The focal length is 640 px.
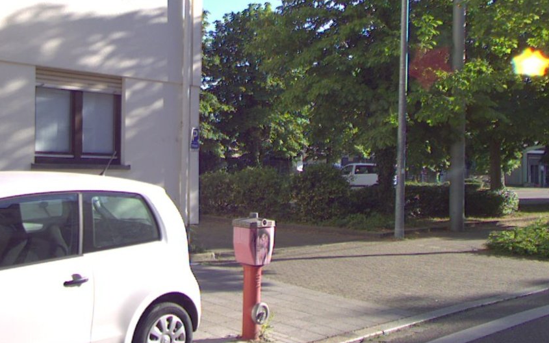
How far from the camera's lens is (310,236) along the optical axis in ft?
46.5

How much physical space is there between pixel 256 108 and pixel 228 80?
368 centimetres

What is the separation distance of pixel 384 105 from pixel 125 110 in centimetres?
823

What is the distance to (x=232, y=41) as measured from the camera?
136 feet

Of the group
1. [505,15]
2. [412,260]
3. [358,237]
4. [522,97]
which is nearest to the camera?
[412,260]

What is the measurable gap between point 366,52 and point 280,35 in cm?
204

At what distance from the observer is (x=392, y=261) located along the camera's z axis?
11.2 m

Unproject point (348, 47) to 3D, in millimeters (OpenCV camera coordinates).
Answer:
(1692, -2851, 15991)

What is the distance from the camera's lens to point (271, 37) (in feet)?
53.5

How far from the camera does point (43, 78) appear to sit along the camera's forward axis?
8.20 m

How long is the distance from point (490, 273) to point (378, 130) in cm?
473

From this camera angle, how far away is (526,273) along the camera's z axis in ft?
36.1

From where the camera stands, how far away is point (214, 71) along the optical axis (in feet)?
123

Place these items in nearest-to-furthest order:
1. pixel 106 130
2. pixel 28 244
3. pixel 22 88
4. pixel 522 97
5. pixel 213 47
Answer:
pixel 28 244, pixel 22 88, pixel 106 130, pixel 522 97, pixel 213 47

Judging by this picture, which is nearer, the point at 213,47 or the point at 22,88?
the point at 22,88

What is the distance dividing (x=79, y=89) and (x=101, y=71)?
1.47ft

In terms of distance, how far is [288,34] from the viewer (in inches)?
624

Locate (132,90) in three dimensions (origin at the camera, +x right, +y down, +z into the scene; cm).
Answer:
(-207, -114, 924)

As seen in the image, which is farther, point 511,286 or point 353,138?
point 353,138

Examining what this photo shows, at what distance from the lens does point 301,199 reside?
1614cm

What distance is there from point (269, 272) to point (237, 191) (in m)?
8.07

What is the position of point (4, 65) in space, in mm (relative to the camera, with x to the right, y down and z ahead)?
(-3381, -1292, 7651)

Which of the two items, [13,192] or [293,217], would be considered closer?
[13,192]
